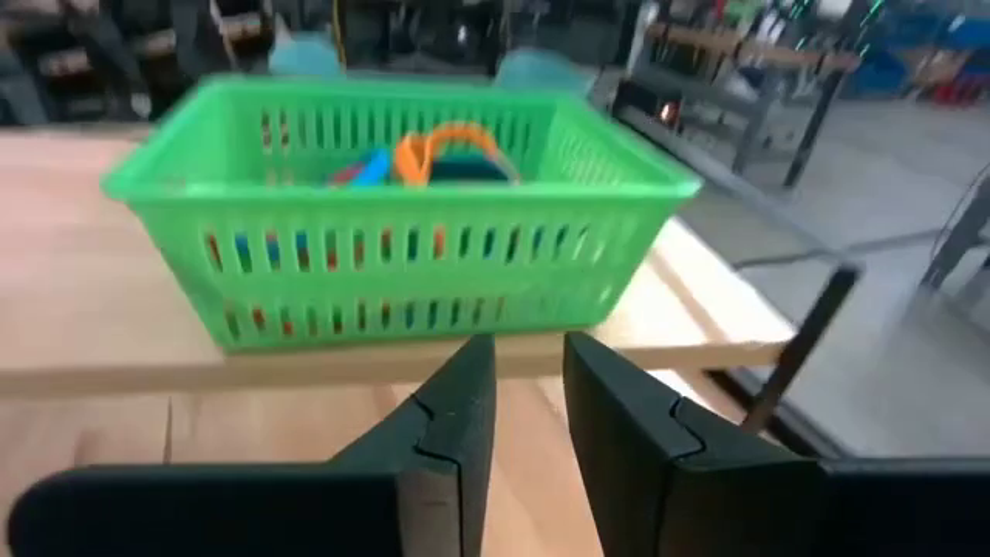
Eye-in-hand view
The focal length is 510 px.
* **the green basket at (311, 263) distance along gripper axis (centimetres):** 3
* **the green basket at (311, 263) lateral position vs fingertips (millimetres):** left: 59
